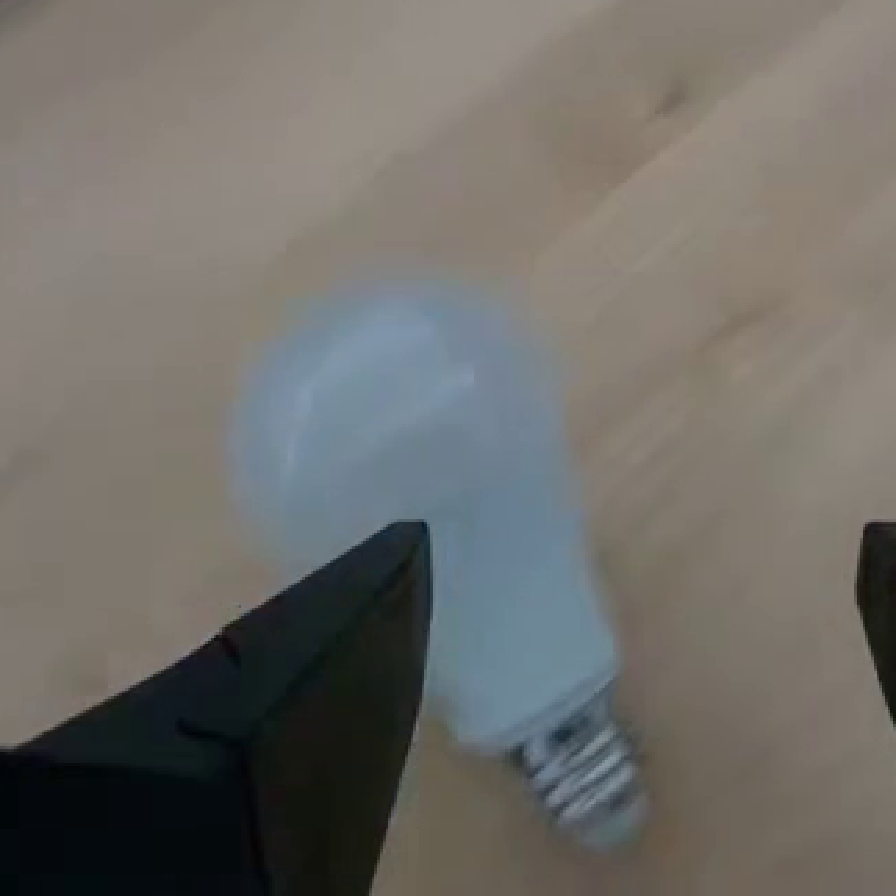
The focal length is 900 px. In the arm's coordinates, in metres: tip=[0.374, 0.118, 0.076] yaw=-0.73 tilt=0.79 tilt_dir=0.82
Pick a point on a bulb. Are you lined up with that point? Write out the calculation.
Bulb: pixel (400, 414)
Going straight down, the gripper lands at: (607, 658)
Gap right in the image ~ -0.043 m
Gap up in the image ~ 0.051 m
Image right, in the arm's axes = (cos(yaw), sin(yaw)) = (cos(-0.73), sin(-0.73)) = (0.745, -0.667)
Image up, in the arm's axes = (-sin(yaw), cos(yaw)) = (0.667, 0.745)
Move = gap right * image right + gap up * image up = -0.043 * (0.745, -0.667) + 0.051 * (0.667, 0.745) = (0.002, 0.067) m
New position = tip + move = (0.374, 0.118) + (0.002, 0.067) = (0.376, 0.185) m
Length of the move = sqrt(0.002**2 + 0.067**2) = 0.067 m
Lined up (within 0.02 m)? 0.067 >= 0.02, so no
